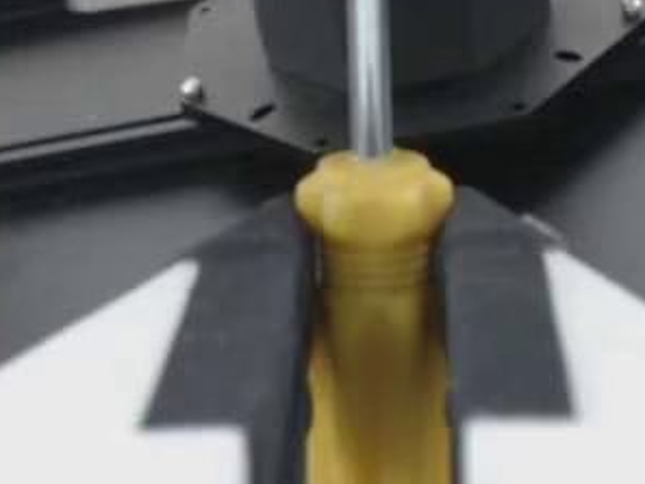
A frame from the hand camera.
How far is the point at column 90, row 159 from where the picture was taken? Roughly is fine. 62 cm.
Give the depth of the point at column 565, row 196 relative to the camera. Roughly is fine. 54 cm.
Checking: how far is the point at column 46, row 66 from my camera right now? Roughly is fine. 72 cm.
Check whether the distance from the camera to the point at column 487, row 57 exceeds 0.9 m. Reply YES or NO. NO.
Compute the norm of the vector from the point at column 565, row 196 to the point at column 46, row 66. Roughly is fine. 31 cm.
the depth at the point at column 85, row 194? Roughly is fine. 61 cm.
